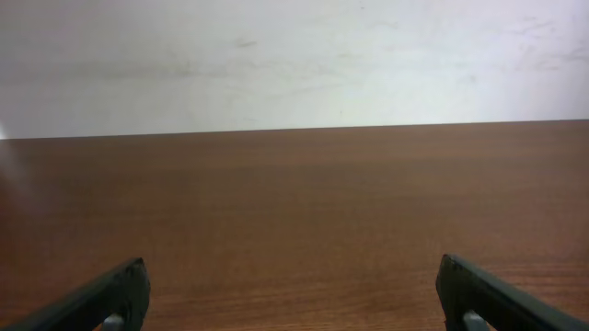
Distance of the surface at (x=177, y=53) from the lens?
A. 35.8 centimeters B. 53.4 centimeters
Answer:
B. 53.4 centimeters
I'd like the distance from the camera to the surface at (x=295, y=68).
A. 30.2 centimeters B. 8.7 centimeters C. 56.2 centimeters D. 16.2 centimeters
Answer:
C. 56.2 centimeters
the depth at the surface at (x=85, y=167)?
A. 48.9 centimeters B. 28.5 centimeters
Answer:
A. 48.9 centimeters
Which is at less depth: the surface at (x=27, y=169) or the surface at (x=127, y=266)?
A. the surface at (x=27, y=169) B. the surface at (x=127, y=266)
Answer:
B. the surface at (x=127, y=266)
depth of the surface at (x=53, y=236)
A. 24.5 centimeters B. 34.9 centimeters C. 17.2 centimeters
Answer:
B. 34.9 centimeters
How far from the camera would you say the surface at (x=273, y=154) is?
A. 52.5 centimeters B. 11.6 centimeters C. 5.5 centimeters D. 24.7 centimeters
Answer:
A. 52.5 centimeters
